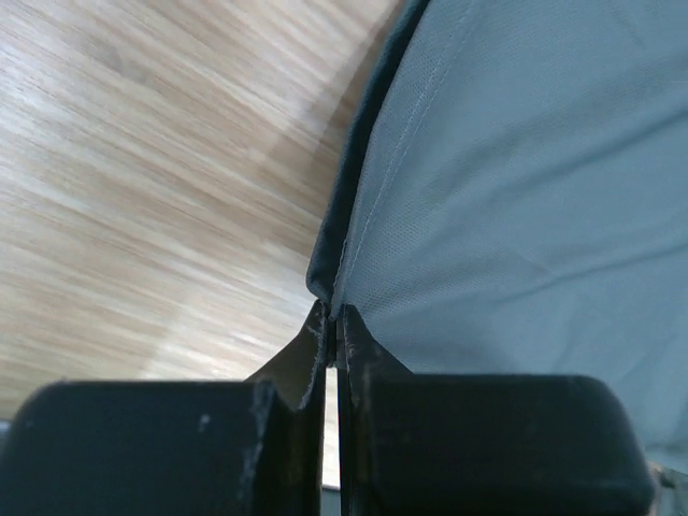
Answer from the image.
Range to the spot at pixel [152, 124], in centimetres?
The spot at pixel [152, 124] sits about 14.4cm away.
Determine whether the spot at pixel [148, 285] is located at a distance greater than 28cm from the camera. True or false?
False
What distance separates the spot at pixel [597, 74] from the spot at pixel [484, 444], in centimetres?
Roughly 20.3cm in a straight line.
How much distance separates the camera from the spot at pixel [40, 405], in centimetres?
I'd estimate 3.2cm.
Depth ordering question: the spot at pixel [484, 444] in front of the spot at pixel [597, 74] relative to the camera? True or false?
True
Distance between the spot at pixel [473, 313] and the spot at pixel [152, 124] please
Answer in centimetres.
16.5cm
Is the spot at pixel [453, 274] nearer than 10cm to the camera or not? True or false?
False
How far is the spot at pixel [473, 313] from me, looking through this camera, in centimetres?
Somewhere near 21.2cm.
